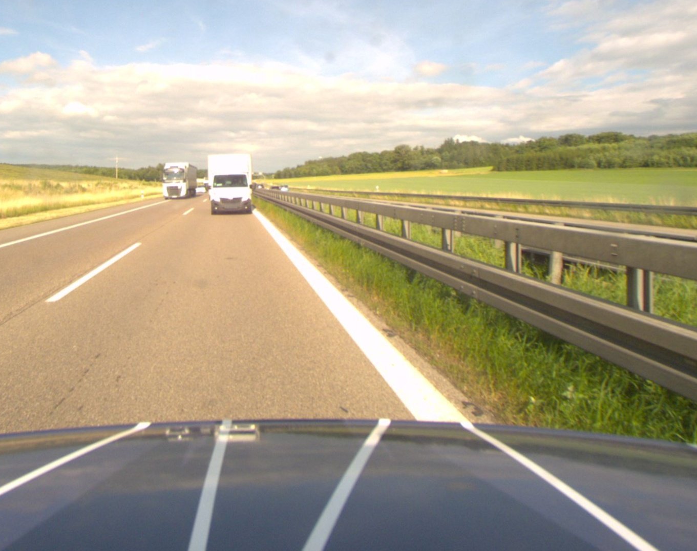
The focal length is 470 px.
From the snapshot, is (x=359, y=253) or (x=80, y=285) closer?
(x=80, y=285)

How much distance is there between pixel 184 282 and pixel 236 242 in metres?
5.15

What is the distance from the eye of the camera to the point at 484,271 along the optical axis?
728 centimetres

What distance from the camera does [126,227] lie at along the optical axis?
16755 mm

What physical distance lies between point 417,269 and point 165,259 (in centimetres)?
609

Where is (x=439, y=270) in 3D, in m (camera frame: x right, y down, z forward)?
(0.93, -0.09, 5.81)

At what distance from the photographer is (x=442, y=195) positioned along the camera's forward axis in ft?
126

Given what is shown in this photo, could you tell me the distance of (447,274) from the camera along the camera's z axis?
17.0 ft

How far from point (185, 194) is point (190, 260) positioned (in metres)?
39.7

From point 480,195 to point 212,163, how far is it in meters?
18.4

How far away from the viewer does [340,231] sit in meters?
9.65

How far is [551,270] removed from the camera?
4024mm

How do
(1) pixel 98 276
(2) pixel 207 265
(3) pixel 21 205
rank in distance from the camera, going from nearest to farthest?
(1) pixel 98 276 → (2) pixel 207 265 → (3) pixel 21 205

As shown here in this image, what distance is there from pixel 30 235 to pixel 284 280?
1210 cm

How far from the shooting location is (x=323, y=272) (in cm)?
876

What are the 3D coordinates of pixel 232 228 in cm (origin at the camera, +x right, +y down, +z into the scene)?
(-420, -158, 1624)

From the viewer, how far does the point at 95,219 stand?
2107 centimetres

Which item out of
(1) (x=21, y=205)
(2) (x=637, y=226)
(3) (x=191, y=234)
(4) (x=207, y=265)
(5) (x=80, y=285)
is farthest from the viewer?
(1) (x=21, y=205)

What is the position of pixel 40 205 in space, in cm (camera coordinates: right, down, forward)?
(-2025, -413, 2661)

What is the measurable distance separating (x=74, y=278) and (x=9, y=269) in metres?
2.14

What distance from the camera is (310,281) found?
809 cm

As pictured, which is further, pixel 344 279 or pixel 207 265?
pixel 207 265
